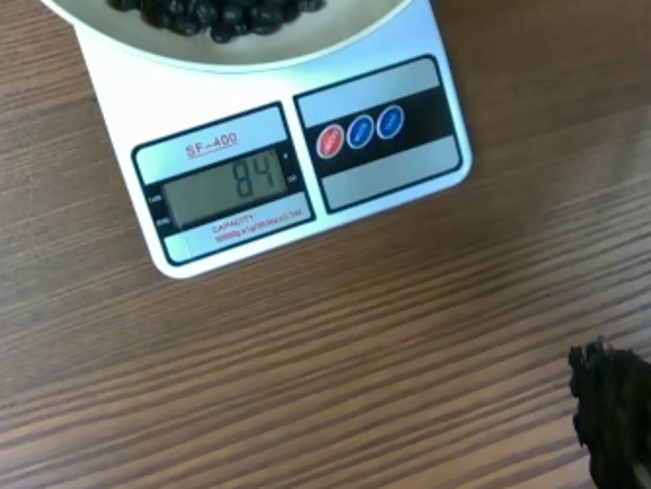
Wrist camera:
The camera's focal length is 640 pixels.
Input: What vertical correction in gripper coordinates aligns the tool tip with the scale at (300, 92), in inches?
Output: down by 1.1
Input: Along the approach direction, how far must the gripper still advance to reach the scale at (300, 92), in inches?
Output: 7.5
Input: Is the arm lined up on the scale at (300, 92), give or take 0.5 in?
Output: No
